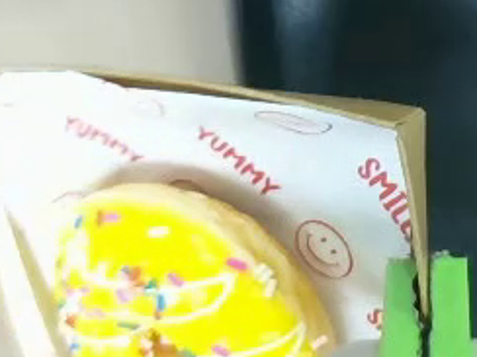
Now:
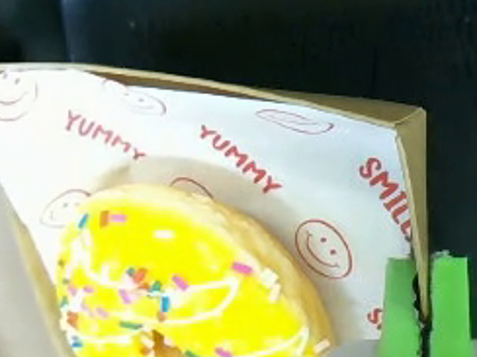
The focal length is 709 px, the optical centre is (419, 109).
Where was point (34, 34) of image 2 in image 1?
out of view
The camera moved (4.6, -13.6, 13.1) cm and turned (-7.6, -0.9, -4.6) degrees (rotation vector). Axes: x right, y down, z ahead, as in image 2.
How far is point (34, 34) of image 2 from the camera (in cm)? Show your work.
Match in image 1: out of view, so can't triangulate
Depth ≈ 20.0 cm
